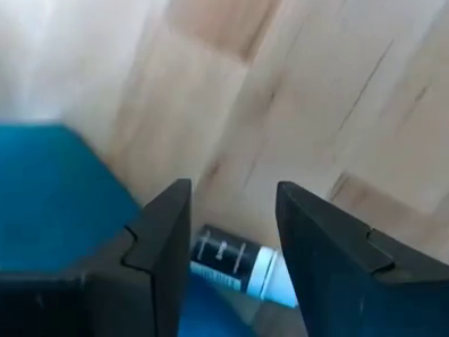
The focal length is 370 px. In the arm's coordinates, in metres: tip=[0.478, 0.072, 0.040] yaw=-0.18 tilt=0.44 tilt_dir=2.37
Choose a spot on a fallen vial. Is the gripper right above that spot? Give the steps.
Fallen vial: at (233, 261)
Spot straight below the gripper: (261, 180)
Error right in the picture ≈ -0.007 m
Error up in the picture ≈ -0.028 m
Picture right, in the arm's axes = (cos(yaw), sin(yaw)) = (cos(-0.18), sin(-0.18)) = (0.984, -0.179)
Picture up, in the arm's axes = (-sin(yaw), cos(yaw)) = (0.179, 0.984)
Move = error right × picture right + error up × picture up = -0.007 × (0.984, -0.179) + (-0.028) × (0.179, 0.984) = (-0.012, -0.026) m
Goal = tip + move = (0.478, 0.072) + (-0.012, -0.026) = (0.466, 0.046) m
Length of the move = √((-0.012)² + (-0.026)²) = 0.029 m
Lined up (within 0.02 m)? 0.029 ≥ 0.02, so no
